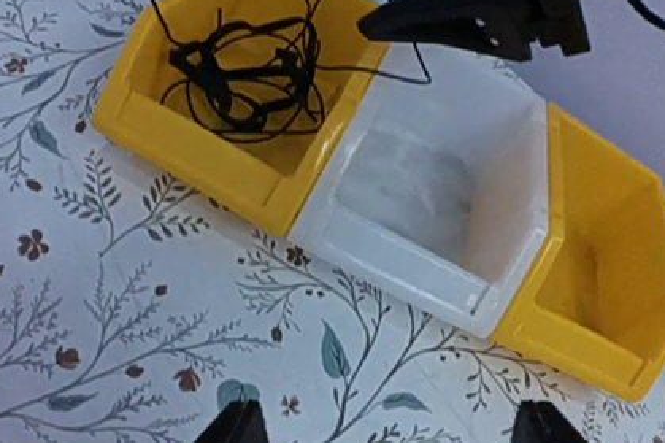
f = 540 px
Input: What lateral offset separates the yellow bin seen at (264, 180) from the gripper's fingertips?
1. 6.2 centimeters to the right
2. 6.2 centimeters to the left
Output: 2
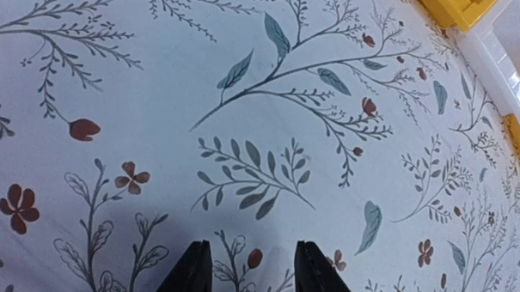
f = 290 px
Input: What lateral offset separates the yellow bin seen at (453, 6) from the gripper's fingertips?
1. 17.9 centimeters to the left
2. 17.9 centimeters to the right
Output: 2
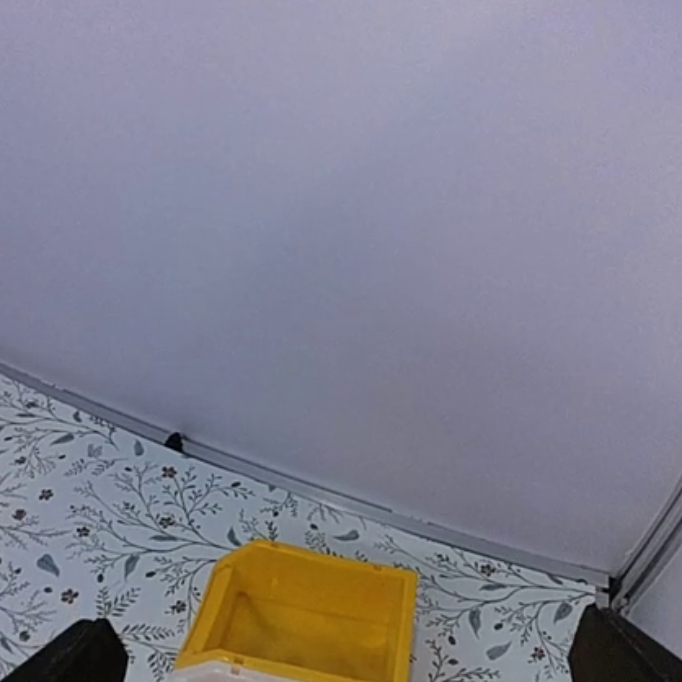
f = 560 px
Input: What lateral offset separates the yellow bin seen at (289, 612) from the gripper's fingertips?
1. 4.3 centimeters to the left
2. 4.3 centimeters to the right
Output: 1
